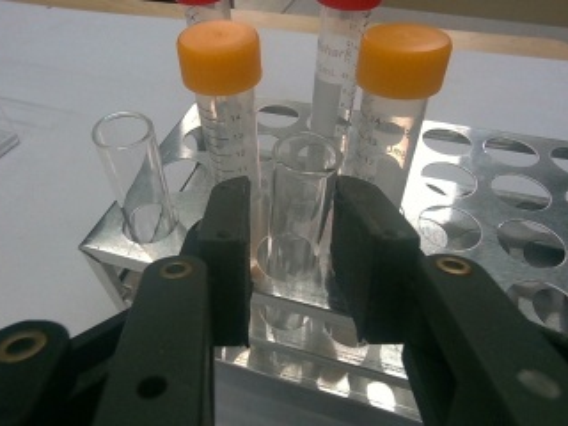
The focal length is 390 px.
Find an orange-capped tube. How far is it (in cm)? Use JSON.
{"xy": [403, 50], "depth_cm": 8.4}
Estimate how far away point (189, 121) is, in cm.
16.7
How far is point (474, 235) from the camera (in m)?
0.117
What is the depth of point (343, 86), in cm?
13.9
